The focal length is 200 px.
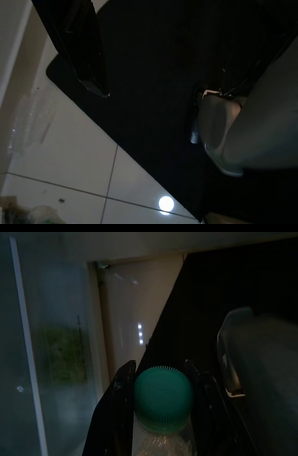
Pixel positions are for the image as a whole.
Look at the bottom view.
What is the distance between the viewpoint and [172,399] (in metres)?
0.085

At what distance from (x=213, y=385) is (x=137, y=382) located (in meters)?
0.033

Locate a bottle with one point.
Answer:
(162,441)

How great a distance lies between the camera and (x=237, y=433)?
64mm

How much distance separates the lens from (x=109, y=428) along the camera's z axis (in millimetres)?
66

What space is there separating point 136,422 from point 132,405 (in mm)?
20

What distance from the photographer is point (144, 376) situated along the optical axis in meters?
0.093

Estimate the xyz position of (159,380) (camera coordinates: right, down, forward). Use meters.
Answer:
(0.005, 0.017, 0.091)

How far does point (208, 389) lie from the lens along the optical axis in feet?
0.258

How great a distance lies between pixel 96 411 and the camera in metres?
0.072

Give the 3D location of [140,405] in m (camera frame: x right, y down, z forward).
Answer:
(-0.004, 0.027, 0.086)

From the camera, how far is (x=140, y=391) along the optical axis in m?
0.088

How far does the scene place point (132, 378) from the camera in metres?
0.089

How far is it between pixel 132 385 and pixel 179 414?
0.92 inches
